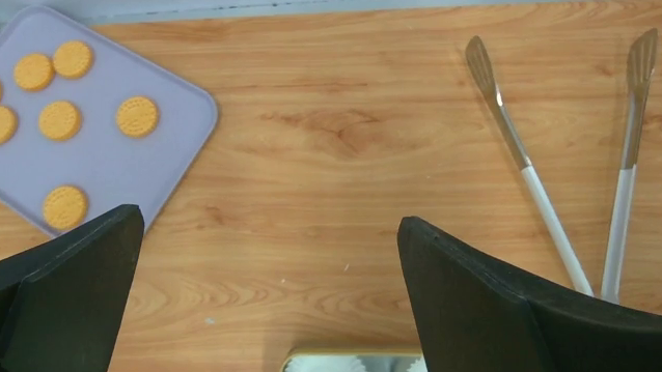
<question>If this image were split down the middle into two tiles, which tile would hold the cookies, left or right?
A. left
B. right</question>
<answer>A. left</answer>
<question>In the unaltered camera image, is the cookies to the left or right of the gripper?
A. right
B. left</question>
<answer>B. left</answer>
